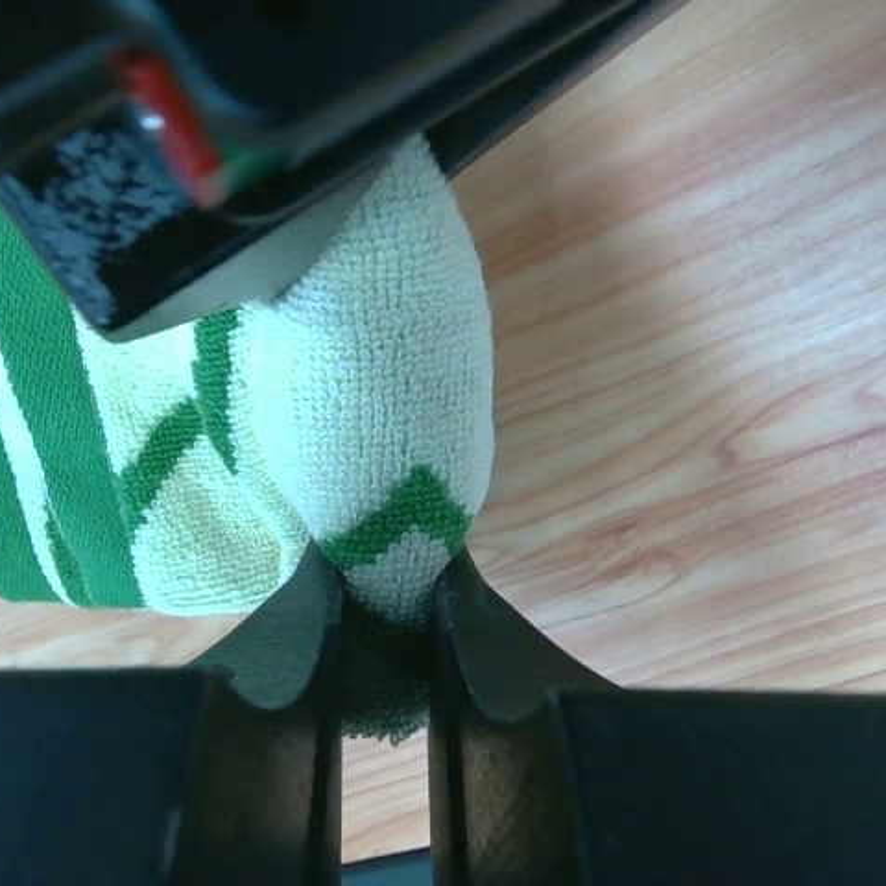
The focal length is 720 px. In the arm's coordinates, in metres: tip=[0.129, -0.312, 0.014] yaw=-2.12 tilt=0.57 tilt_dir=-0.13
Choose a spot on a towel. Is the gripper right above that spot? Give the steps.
Towel: pixel (161, 471)
Going straight down, the gripper lands at: (402, 531)
Error right in the image: about -0.046 m
Error up in the image: about 0.015 m
Image right, in the arm's axes = (cos(yaw), sin(yaw)) = (cos(-2.12), sin(-2.12)) = (-0.522, -0.853)
Image up, in the arm's axes = (-sin(yaw), cos(yaw)) = (0.853, -0.522)
Move = error right * image right + error up * image up = -0.046 * (-0.522, -0.853) + 0.015 * (0.853, -0.522) = (0.037, 0.031) m
Goal = tip + move = (0.129, -0.312) + (0.037, 0.031) = (0.166, -0.281) m
Length of the move = sqrt(0.037^2 + 0.031^2) = 0.048 m
Lined up (within 0.02 m)? 0.048 >= 0.02, so no
